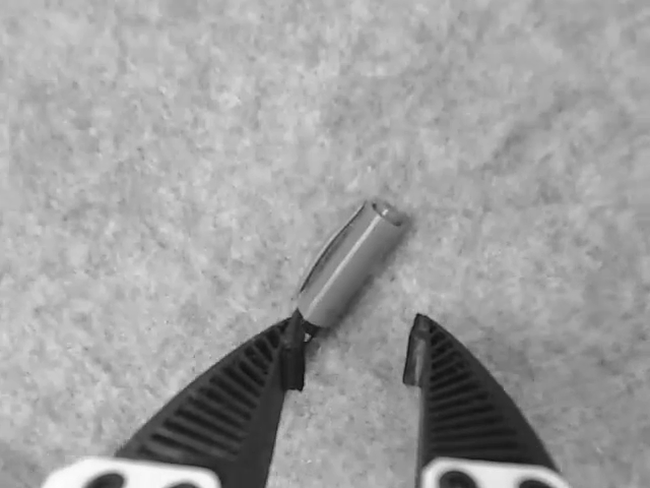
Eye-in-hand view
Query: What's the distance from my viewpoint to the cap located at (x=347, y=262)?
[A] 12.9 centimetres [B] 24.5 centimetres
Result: [A] 12.9 centimetres
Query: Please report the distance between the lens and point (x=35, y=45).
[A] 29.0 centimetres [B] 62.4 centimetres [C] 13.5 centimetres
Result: [C] 13.5 centimetres
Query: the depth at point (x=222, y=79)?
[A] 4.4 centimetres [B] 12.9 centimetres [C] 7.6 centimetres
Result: [B] 12.9 centimetres
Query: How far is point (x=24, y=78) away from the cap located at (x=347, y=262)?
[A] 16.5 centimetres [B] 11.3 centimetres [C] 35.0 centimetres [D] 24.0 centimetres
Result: [B] 11.3 centimetres
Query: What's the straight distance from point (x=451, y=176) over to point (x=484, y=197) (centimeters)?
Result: 1.1 centimetres
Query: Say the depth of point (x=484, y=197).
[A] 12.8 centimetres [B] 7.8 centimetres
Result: [A] 12.8 centimetres
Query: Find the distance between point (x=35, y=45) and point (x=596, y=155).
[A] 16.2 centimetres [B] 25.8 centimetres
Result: [A] 16.2 centimetres
